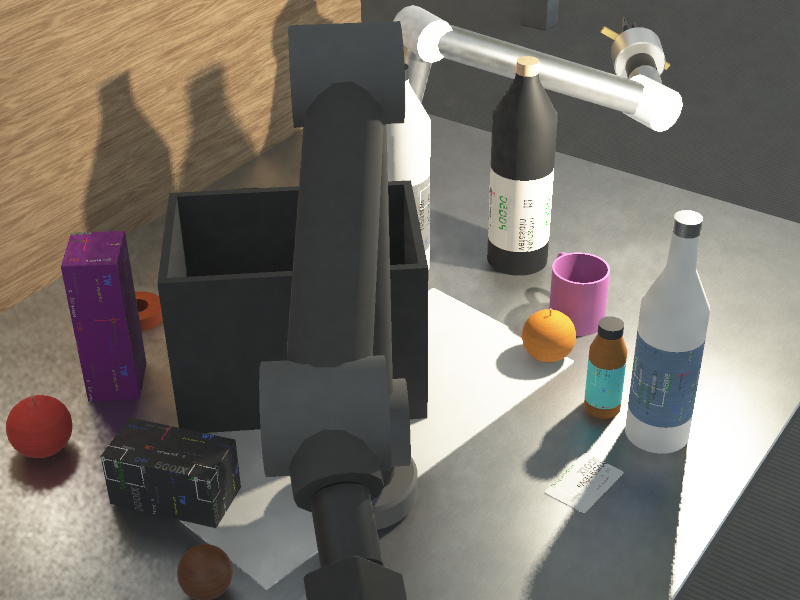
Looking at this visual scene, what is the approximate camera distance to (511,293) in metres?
1.706

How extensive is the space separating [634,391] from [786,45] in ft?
11.417

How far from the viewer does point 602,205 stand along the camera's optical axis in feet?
6.239

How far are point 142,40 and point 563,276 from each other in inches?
26.97

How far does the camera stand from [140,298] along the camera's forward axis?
167.2 cm

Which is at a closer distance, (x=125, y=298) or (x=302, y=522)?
(x=302, y=522)

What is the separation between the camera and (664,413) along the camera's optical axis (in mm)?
1397

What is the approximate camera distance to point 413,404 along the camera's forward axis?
4.822ft

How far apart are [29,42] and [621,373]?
2.823ft

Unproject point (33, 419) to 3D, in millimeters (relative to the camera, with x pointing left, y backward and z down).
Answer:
(421, -1395, 137)

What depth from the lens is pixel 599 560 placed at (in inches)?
50.99

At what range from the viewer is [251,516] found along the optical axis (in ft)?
4.430

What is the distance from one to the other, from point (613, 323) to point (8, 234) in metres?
0.817

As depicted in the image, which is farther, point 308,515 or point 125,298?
point 125,298

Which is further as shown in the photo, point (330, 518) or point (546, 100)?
point (546, 100)

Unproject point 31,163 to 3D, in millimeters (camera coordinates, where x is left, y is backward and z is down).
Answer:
(496, -1636, -184)

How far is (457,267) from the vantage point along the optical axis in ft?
5.779

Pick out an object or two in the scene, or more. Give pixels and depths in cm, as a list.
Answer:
- bottle (521, 174): 164.8 cm
- box (172, 472): 130.5 cm
